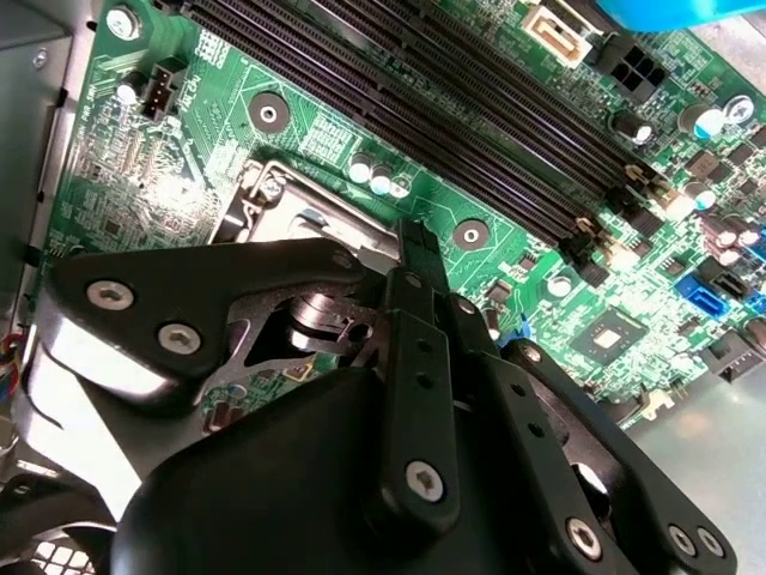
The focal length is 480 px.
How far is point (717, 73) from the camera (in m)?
0.13
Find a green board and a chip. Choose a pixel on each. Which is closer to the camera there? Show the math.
Green board: at (147, 185), depth: about 15.3 cm
Chip: at (611, 336), depth: about 18.2 cm
Comparison: 15.3 < 18.2
Closer to the camera: green board
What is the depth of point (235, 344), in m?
0.09
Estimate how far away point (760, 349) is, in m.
0.17
